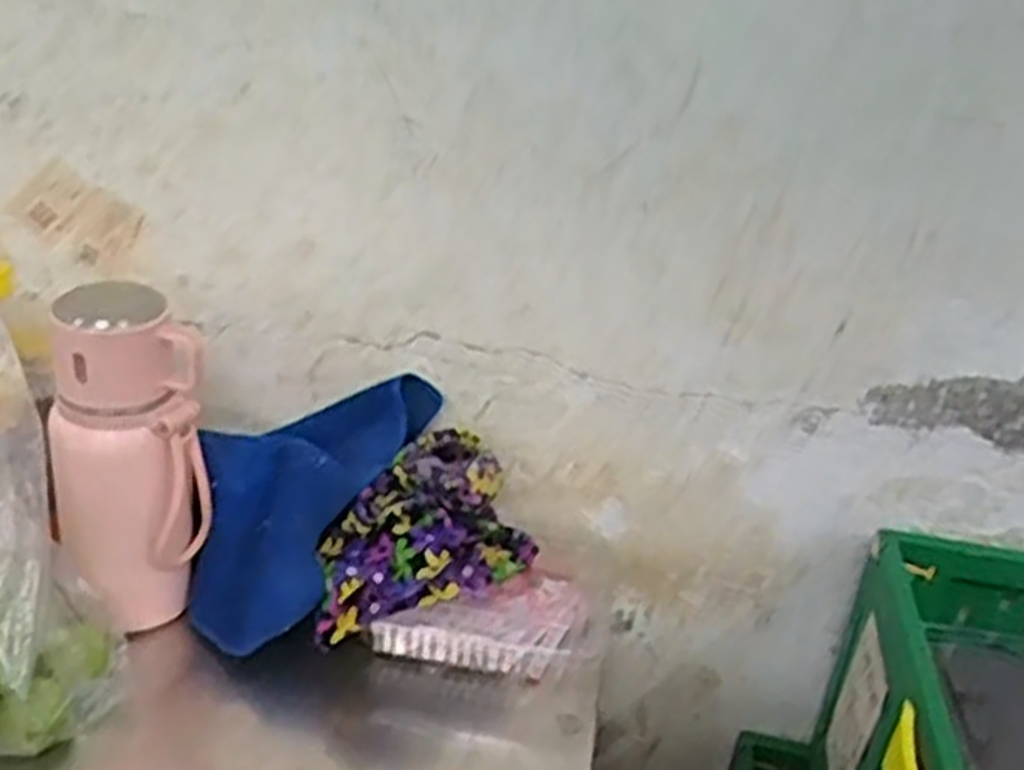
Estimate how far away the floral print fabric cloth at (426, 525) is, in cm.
66.6
